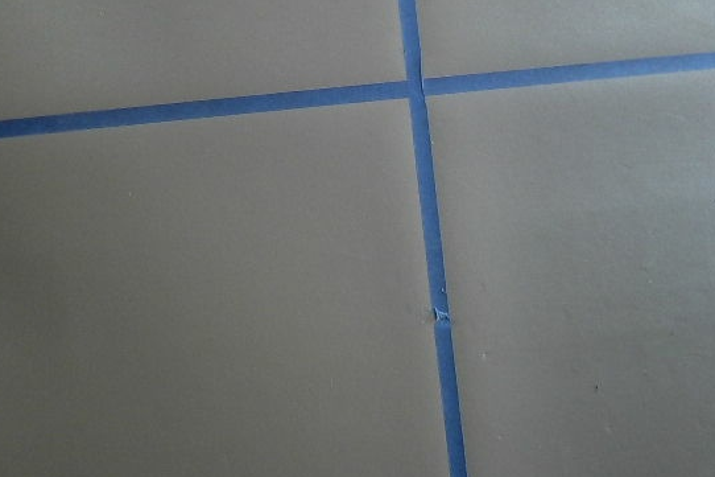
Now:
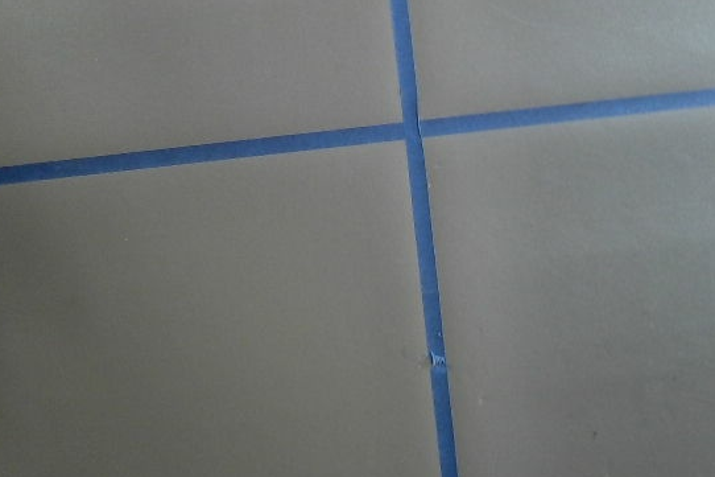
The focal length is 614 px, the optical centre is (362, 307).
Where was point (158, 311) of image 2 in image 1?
[162, 266]
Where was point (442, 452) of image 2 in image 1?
[446, 408]
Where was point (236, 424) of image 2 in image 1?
[240, 380]
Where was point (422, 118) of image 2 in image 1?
[425, 76]
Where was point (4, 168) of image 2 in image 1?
[6, 121]
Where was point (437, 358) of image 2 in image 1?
[441, 314]
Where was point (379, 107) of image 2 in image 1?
[382, 66]
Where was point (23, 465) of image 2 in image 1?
[21, 423]
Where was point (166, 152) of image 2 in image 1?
[171, 107]
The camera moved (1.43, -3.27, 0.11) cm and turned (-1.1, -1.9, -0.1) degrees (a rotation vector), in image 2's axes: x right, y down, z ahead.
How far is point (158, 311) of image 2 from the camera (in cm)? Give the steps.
In image 1: (162, 266)
Lens distortion: small
With the camera's turn undone = (162, 266) rotated by (1.1, 1.9, 0.1) degrees = (184, 254)
Parallax in y = 254 - 311 = -57 px
Pixels from centre = 254 - 307 = -53 px
Depth = (focal length * move down - pixels from centre * move ahead) / parallax = (614 * (-3.27) - (-53) * 0.11) / (-57) = (-2007.78 - (-5.83)) / (-57) = -2001.95 / (-57) = 35.1 cm
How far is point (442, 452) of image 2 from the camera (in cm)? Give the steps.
In image 1: (446, 408)
Lens distortion: small
With the camera's turn undone = (446, 408) rotated by (1.1, 1.9, 0.1) degrees = (466, 397)
Parallax in y = 397 - 452 = -55 px
Pixels from centre = 397 - 307 = 90 px
Depth = (focal length * move down - pixels from centre * move ahead) / parallax = (614 * (-3.27) - 90 * 0.11) / (-55) = (-2007.78 - 9.9) / (-55) = -2017.68 / (-55) = 36.7 cm
